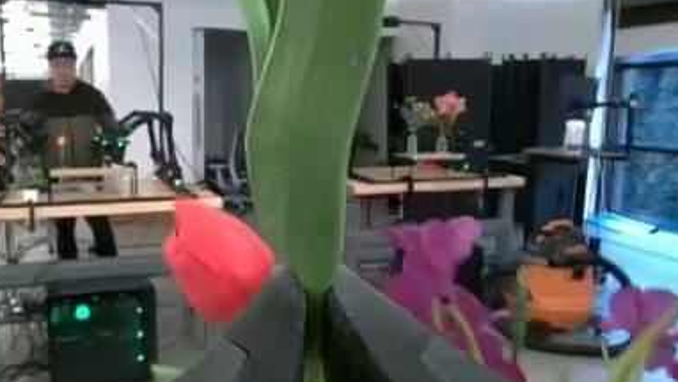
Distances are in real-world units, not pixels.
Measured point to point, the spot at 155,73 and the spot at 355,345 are 3763mm apart.
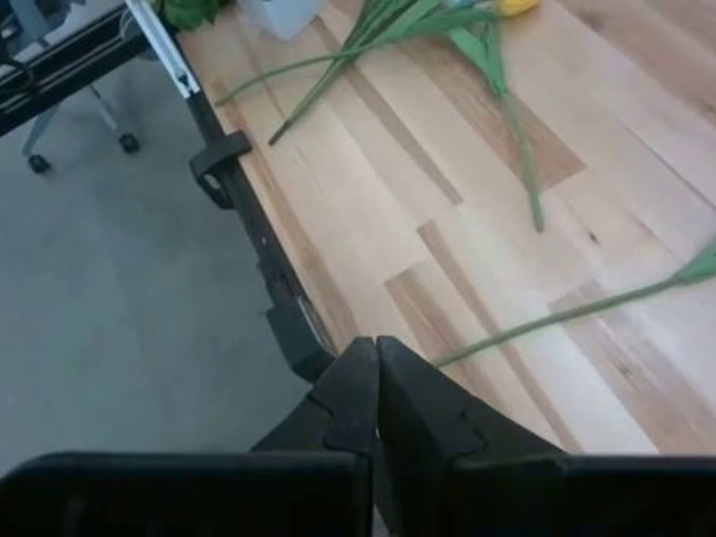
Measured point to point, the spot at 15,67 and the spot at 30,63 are 17mm apart.
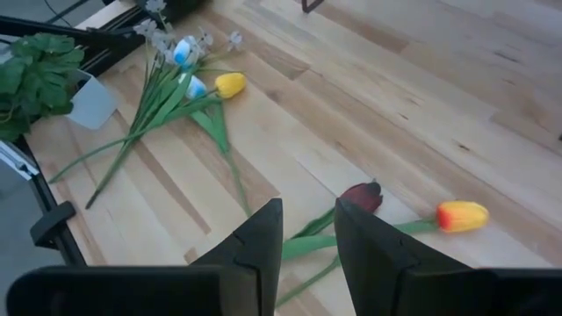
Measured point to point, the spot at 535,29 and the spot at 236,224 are 481mm apart.
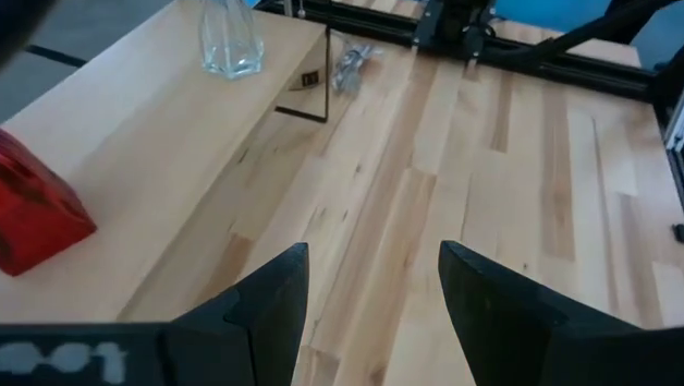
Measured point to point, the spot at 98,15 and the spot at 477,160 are 2789mm apart.
